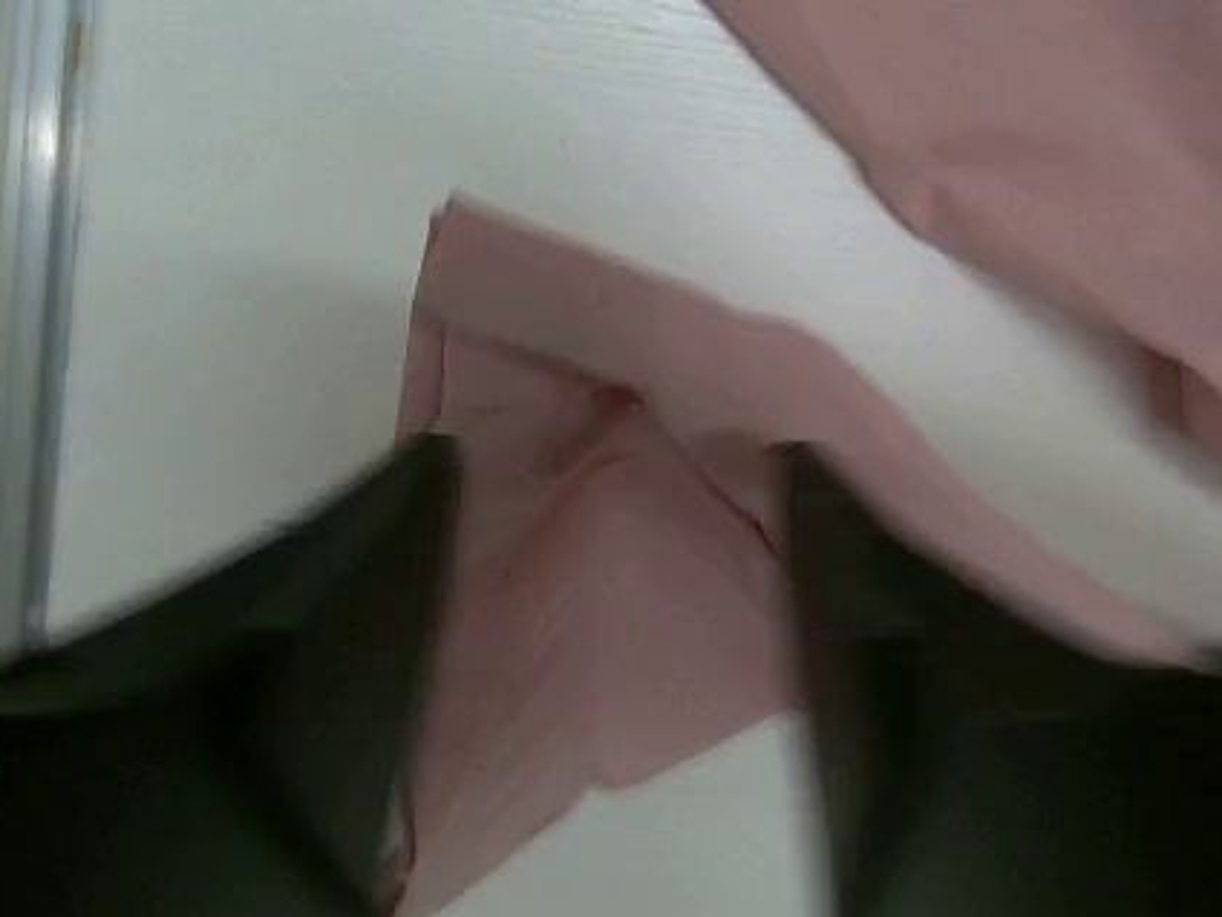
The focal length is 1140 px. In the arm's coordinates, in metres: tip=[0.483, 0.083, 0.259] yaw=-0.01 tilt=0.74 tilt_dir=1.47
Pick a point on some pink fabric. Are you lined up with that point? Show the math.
Pink fabric: pixel (1168, 18)
Spot straight below the gripper: (580, 279)
Error right in the picture ≈ 0.202 m
Error up in the picture ≈ 0.090 m
Picture right, in the arm's axes = (cos(yaw), sin(yaw)) = (cos(-0.01), sin(-0.01)) = (1.000, -0.010)
Picture up, in the arm's axes = (-sin(yaw), cos(yaw)) = (0.010, 1.000)
Move = error right × picture right + error up × picture up = 0.202 × (1.000, -0.010) + 0.090 × (0.010, 1.000) = (0.203, 0.088) m
Target = tip + move = (0.483, 0.083) + (0.203, 0.088) = (0.686, 0.171) m
Length of the move = √(0.203² + 0.088²) = 0.221 m
Lined up (within 0.02 m)? 0.221 ≥ 0.02, so no
